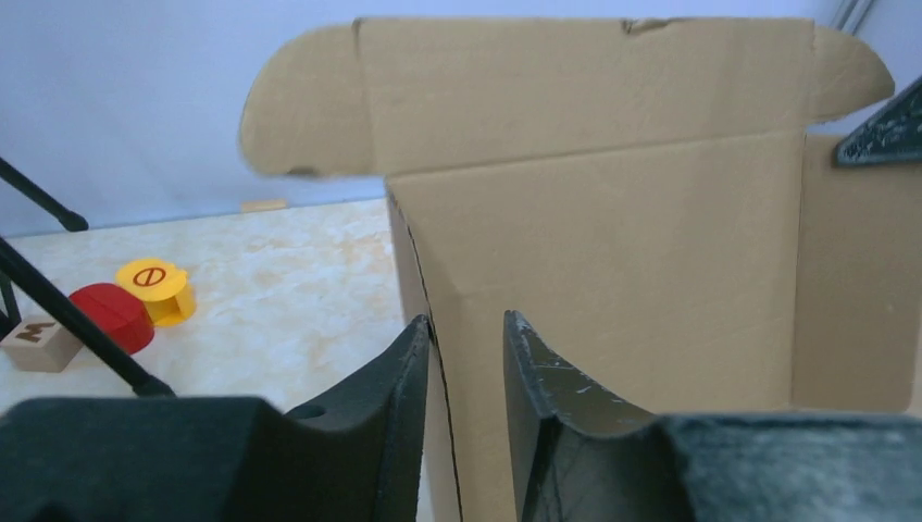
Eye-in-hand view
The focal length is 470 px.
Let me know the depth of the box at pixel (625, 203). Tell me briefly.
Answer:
Its depth is about 231 millimetres.
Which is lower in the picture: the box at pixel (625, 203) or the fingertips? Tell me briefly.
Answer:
The fingertips are lower in the picture.
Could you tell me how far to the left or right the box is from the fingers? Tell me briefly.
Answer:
It's 77 millimetres right.
